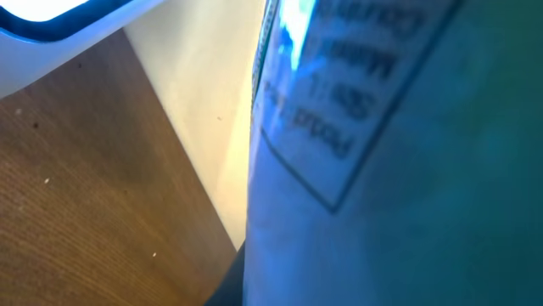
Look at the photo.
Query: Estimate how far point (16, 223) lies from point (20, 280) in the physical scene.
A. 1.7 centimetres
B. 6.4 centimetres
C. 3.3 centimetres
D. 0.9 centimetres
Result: C
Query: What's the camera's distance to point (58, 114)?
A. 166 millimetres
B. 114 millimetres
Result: A
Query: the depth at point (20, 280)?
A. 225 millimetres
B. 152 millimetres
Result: B
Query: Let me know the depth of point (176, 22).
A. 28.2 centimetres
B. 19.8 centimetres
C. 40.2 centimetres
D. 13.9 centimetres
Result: B
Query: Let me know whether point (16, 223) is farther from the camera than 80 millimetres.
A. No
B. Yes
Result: B
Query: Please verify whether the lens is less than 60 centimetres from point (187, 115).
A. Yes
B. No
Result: A
